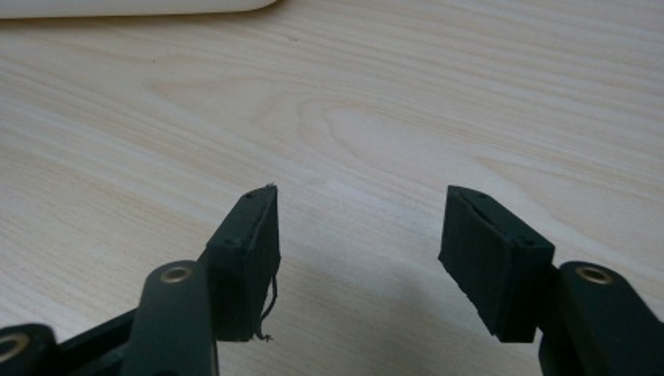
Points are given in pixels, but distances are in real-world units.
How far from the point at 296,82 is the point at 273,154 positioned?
0.044 metres

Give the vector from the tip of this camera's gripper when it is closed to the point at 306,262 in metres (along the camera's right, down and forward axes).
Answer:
(-0.018, 0.021, 0.012)

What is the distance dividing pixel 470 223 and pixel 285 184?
3.11 inches

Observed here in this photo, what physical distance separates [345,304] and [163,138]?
0.107 metres

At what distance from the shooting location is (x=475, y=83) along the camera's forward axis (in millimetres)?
168

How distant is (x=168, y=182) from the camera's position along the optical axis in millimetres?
141

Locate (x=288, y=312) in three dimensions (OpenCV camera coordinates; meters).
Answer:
(-0.014, 0.042, 0.115)

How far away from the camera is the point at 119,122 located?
0.156m

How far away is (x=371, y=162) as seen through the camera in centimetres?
14.5

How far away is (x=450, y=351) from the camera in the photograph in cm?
11.0

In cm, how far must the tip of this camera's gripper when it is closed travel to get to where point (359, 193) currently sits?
2.6

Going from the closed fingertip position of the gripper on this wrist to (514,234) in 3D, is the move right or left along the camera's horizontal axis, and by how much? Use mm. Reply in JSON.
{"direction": "right", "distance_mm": 29}

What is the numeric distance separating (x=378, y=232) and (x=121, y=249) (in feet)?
0.317

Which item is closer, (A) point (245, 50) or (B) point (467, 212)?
(B) point (467, 212)

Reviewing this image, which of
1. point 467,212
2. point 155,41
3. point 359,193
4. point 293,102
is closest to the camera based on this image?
point 467,212

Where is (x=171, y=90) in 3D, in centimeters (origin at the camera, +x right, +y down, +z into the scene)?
(-7.9, -4.8, 16.7)

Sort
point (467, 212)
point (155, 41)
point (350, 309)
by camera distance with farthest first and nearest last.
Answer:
point (155, 41)
point (350, 309)
point (467, 212)

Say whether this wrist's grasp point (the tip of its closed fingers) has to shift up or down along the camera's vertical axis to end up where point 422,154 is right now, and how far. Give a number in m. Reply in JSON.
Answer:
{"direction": "up", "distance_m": 0.021}

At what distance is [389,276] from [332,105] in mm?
83

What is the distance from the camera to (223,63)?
175 mm

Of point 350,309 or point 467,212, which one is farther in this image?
point 350,309

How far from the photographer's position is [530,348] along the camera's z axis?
0.104m

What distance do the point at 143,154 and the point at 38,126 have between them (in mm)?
55

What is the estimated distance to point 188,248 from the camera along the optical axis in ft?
0.415

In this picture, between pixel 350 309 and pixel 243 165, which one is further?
pixel 243 165

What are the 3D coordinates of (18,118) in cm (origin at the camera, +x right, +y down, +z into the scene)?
(-14.6, -3.2, 15.8)

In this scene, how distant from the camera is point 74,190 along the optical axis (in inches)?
5.46
